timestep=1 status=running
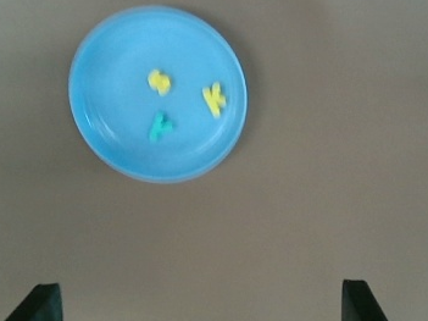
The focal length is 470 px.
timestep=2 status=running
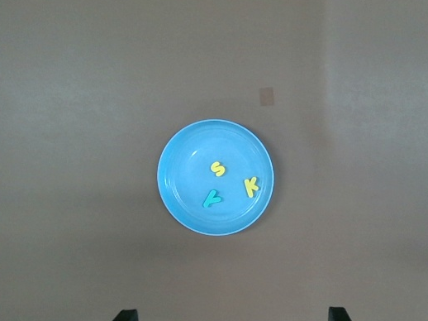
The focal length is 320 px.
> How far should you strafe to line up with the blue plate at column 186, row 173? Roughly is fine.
11 cm to the left
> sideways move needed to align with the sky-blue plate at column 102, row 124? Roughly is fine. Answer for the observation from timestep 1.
14 cm to the left
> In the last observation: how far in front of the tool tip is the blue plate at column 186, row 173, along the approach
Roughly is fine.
40 cm
